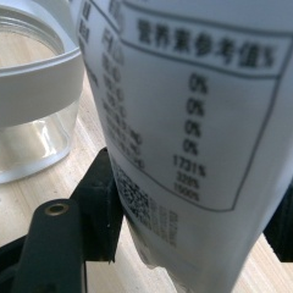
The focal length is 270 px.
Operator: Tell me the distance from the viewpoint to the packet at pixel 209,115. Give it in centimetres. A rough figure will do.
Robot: 4 cm
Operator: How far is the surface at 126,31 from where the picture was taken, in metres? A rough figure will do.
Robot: 0.04 m
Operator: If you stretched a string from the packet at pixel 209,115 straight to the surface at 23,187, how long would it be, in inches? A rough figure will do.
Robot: 7 in
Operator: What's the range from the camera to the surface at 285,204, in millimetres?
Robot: 73 mm
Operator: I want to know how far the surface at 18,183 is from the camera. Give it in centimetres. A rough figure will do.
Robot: 19 cm
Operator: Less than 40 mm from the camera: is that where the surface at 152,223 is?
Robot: no
